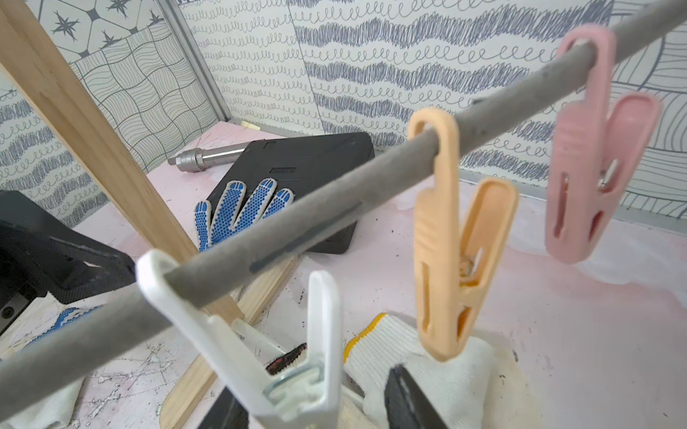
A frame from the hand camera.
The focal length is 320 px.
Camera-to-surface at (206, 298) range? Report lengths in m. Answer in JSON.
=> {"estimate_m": 0.064}
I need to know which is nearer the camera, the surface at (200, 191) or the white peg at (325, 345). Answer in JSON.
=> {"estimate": "white peg at (325, 345)"}
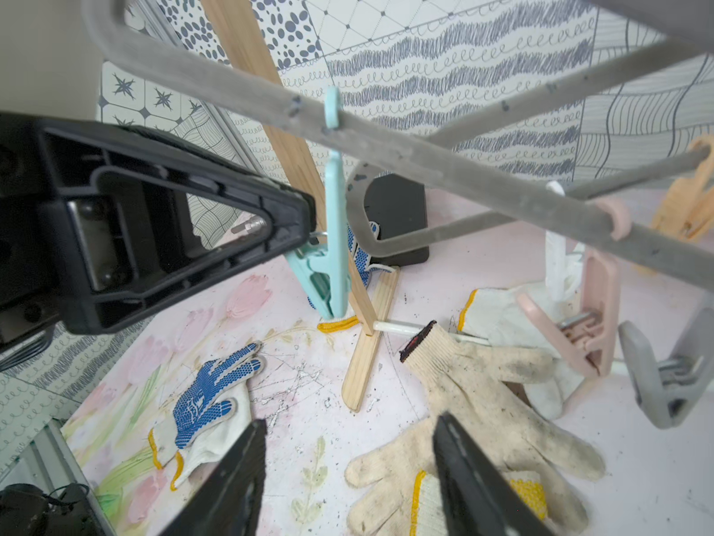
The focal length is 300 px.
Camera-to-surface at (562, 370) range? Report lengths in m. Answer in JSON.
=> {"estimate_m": 0.328}
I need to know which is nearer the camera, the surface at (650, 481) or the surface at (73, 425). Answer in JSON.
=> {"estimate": "surface at (650, 481)"}
